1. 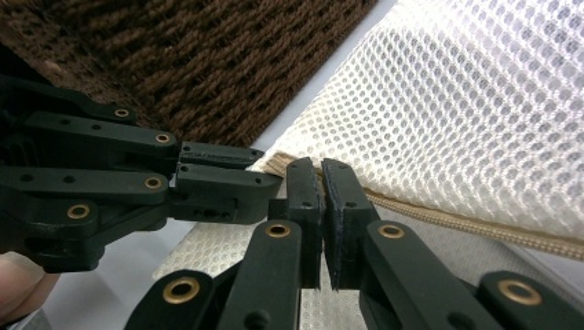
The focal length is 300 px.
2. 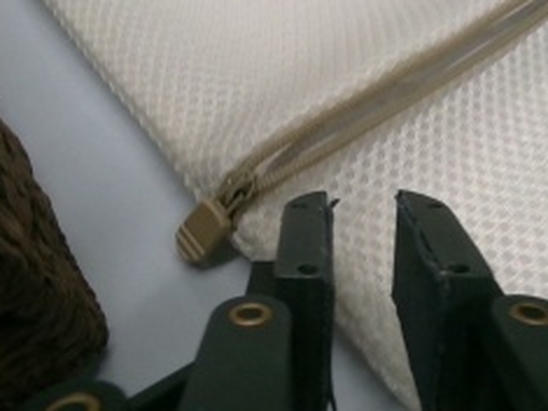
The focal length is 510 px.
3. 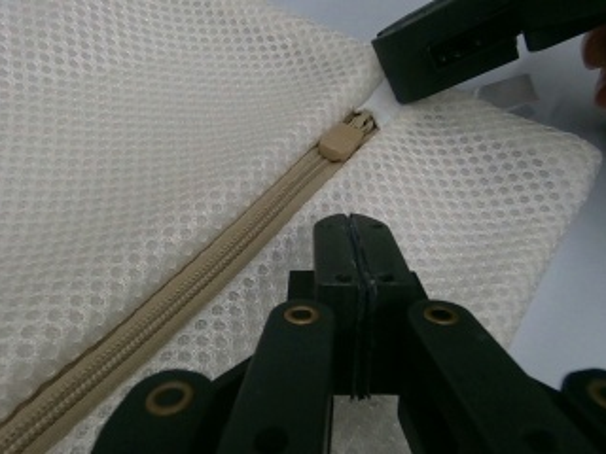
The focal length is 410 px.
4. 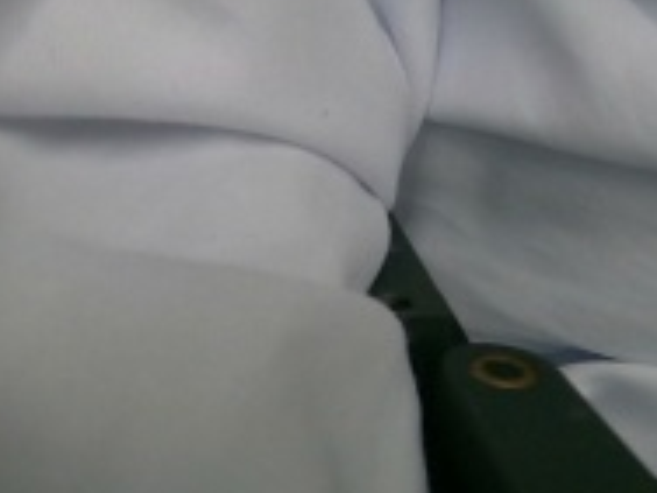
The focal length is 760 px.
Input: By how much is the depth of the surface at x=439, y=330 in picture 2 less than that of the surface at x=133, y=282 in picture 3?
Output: 0.02 metres
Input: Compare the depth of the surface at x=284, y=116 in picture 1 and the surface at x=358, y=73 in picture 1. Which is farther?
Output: the surface at x=284, y=116 in picture 1
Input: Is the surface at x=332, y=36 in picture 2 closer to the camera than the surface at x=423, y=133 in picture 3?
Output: no
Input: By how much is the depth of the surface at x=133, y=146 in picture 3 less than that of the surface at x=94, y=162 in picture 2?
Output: 0.03 metres
